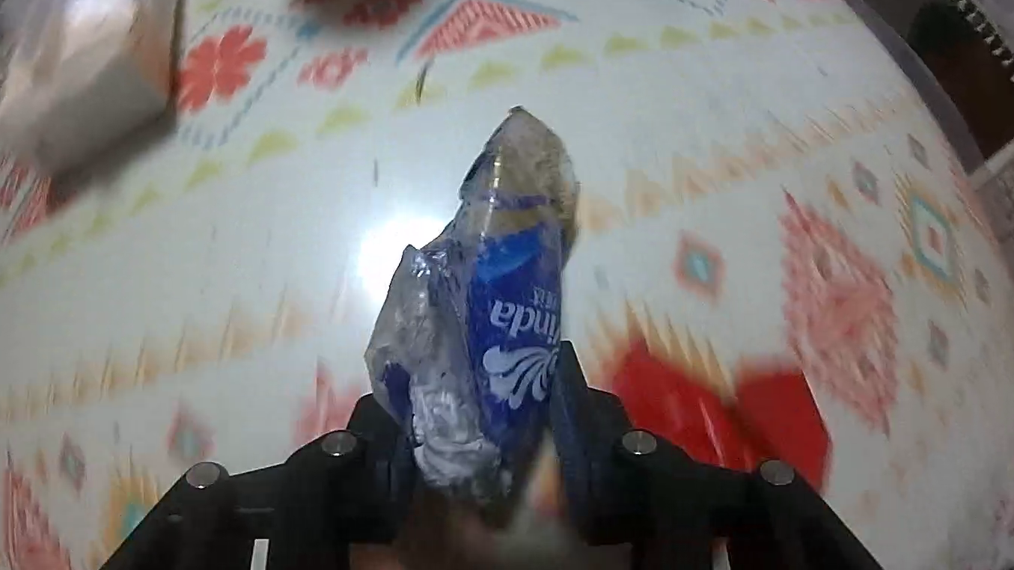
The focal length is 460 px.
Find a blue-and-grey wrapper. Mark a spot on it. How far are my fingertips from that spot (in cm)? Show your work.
Where the fingertips would meet: pixel (489, 355), depth ~ 13.1 cm
Blue-and-grey wrapper: pixel (461, 354), depth ~ 9.1 cm
Forward = object depth - fingertip depth = 9.1 - 13.1 = -4.0 cm
Right of the fingertips ~ -0.6 cm
Down from the fingertips ~ -1.1 cm
Total distance = sqrt(forward**2 + right**2 + down**2) = sqrt((-4.0)**2 + (-0.6)**2 + (-1.1)**2) = 4.2 cm
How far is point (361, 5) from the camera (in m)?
0.197
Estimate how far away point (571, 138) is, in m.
0.168
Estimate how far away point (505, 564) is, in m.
0.112
